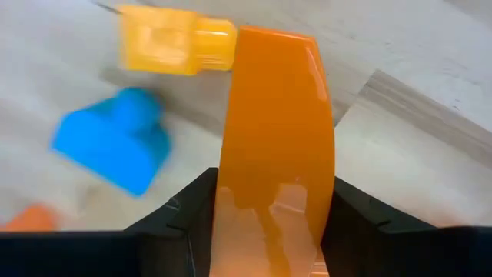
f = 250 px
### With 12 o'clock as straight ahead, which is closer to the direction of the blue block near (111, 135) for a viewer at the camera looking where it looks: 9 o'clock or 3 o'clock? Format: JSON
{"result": "9 o'clock"}

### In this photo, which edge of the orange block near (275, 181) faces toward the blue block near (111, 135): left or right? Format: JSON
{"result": "left"}

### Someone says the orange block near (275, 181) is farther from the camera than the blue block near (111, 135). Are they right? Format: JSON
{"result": "no"}

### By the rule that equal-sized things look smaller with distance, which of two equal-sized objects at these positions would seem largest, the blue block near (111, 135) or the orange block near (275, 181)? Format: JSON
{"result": "the orange block"}

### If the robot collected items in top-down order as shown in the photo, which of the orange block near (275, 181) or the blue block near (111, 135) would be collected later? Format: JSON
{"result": "the orange block"}

